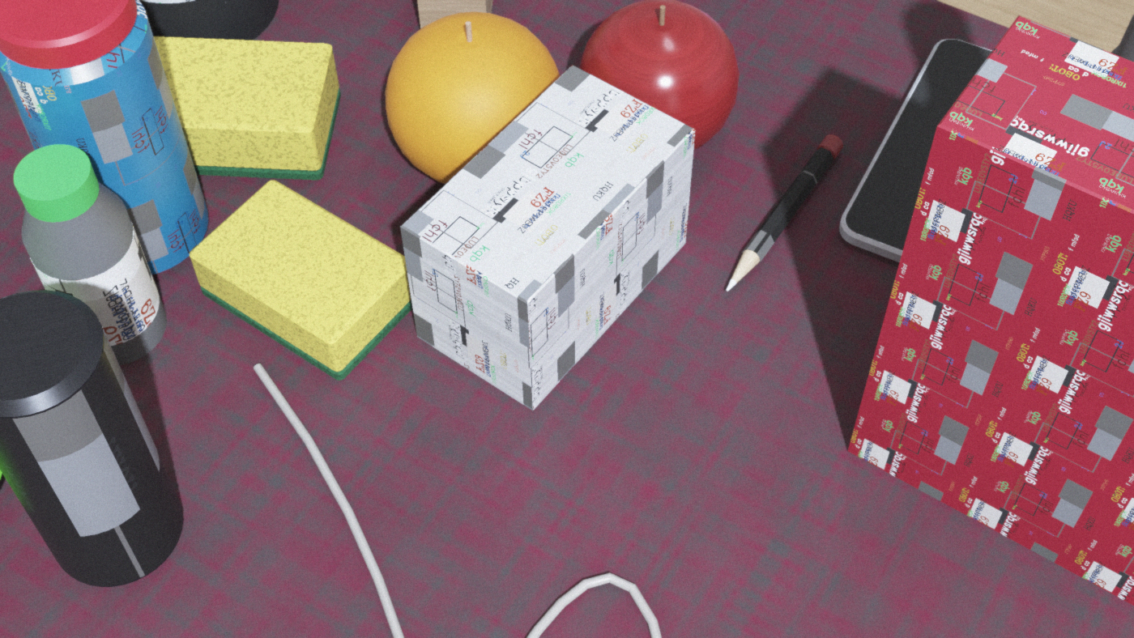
how far away is point [2, 86] from the camera in this shot
Measure in centimetres. Return JSON. -> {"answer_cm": 76.6}
distance from camera to the sponge at [253, 104]? Measure in centimetres. Return JSON. -> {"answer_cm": 70.6}
the can at [80, 444] or point [447, 532] nearer to camera
Return JSON. -> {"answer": "can at [80, 444]"}
Which is closer: point [957, 179], the bottle at [89, 248]? Return JSON. -> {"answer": "point [957, 179]"}
Depth estimate for point [993, 365], please. Measure in centimetres. Return JSON. -> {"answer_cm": 53.6}
distance from camera to point [955, 180]? Measure in centimetres. Return JSON. -> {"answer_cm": 48.3}
Between point [971, 162] and point [1015, 599], which is further from where the shot was taken? Return JSON. -> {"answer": "point [1015, 599]"}
